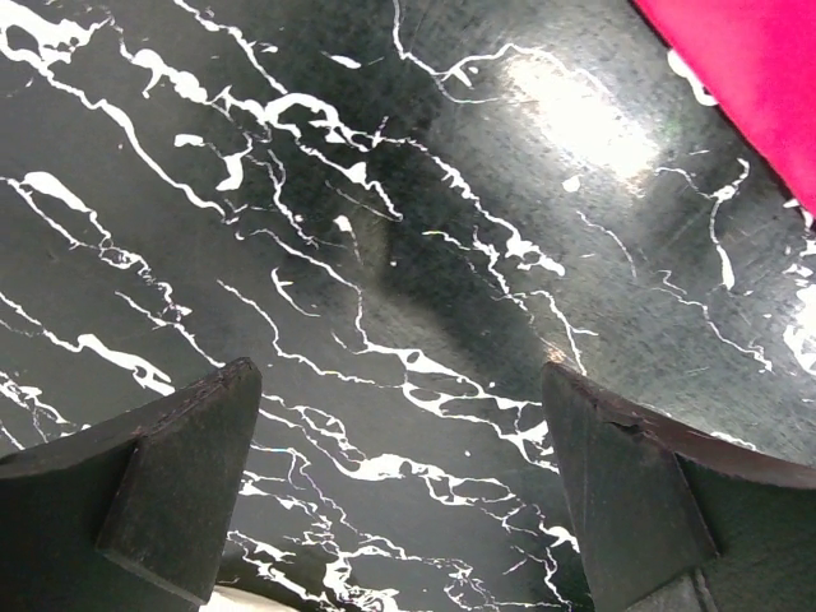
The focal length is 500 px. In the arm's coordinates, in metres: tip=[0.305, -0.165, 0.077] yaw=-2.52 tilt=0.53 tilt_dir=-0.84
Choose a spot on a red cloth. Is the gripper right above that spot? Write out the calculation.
Red cloth: pixel (749, 50)
Spot straight below the gripper: (415, 303)
Gap right in the picture ~ 0.111 m
Gap up in the picture ~ 0.097 m
Picture right, in the arm's axes = (cos(yaw), sin(yaw)) = (cos(-2.52), sin(-2.52)) = (-0.813, -0.582)
Picture up, in the arm's axes = (-sin(yaw), cos(yaw)) = (0.582, -0.813)
Move = gap right * picture right + gap up * picture up = 0.111 * (-0.813, -0.582) + 0.097 * (0.582, -0.813) = (-0.034, -0.143) m
New position = tip + move = (0.305, -0.165) + (-0.034, -0.143) = (0.271, -0.308) m
Length of the move = sqrt((-0.034)**2 + (-0.143)**2) = 0.147 m
Lined up (within 0.02 m)? 0.147 >= 0.02, so no
